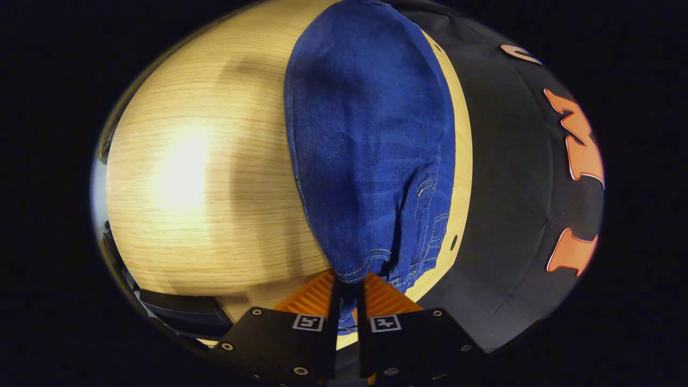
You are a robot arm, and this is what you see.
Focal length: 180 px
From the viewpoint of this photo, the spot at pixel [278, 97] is 0.088 m away.
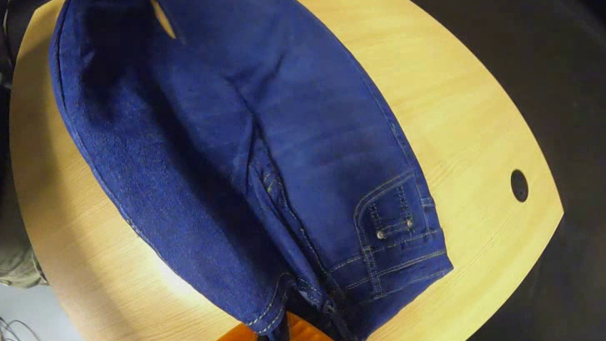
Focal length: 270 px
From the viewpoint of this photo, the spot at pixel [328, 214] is 0.185 m away.
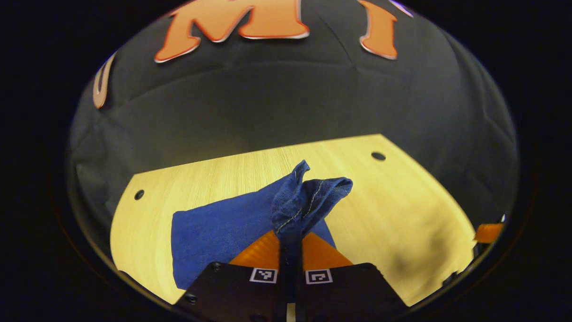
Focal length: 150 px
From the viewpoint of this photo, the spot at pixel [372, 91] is 0.362 m away.
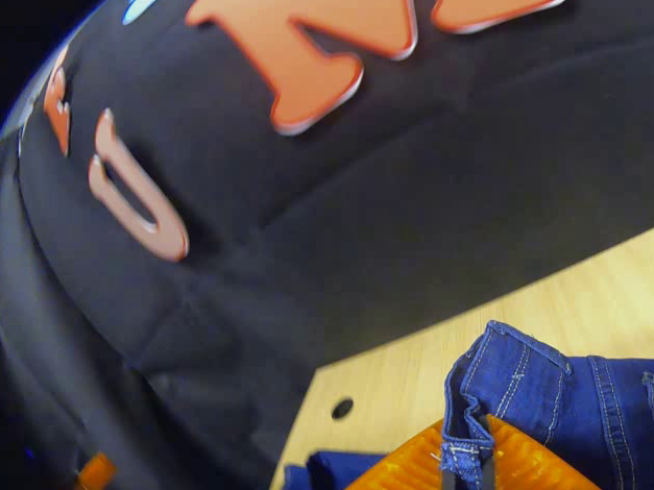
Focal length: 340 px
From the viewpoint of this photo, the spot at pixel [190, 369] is 0.670 m away.
